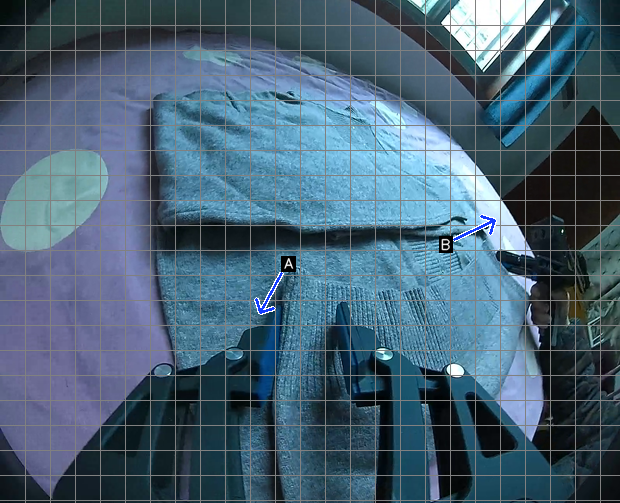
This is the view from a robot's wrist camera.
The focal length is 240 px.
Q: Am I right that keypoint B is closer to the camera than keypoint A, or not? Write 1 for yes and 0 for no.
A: 0
